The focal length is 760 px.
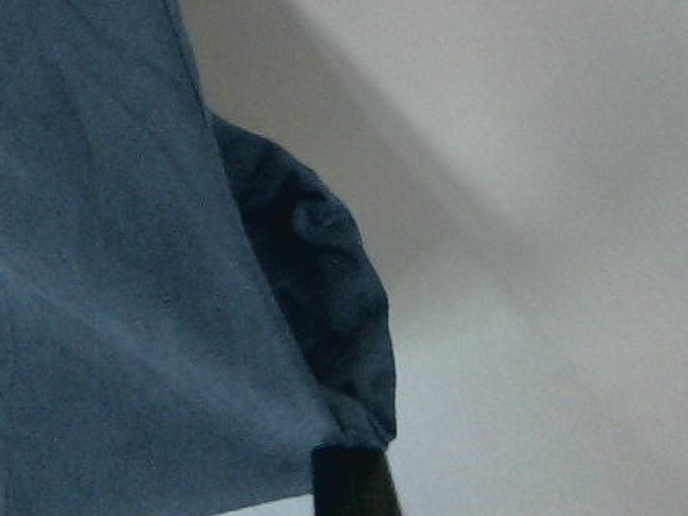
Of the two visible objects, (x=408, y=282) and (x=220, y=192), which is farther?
(x=408, y=282)

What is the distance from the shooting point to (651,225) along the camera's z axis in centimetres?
20.1

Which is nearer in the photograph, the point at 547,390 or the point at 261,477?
the point at 261,477

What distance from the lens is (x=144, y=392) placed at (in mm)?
205

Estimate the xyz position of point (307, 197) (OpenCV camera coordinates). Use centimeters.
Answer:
(-0.9, -1.5, 18.1)

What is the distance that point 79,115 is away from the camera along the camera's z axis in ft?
0.62

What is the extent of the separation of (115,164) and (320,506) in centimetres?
10.3

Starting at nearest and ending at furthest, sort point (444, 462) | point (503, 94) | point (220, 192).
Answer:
point (220, 192) → point (503, 94) → point (444, 462)

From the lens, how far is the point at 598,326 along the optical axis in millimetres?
211

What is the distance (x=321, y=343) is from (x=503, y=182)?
0.232ft

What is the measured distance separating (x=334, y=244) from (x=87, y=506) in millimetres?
113

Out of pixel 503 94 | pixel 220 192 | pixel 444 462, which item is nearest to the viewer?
pixel 220 192

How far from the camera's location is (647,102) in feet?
0.64

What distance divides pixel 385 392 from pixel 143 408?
73 mm

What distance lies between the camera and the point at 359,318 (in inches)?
7.02

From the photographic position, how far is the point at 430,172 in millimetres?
215

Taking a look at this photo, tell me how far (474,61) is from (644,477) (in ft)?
0.40

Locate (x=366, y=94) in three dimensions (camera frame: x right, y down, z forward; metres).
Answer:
(0.006, -0.047, 0.216)

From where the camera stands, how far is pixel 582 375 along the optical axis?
0.22m

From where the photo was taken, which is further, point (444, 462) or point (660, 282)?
point (444, 462)

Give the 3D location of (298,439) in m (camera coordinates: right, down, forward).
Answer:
(-0.011, 0.043, 0.180)

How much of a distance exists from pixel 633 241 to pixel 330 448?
10.2 cm

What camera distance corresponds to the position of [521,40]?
20.1 centimetres
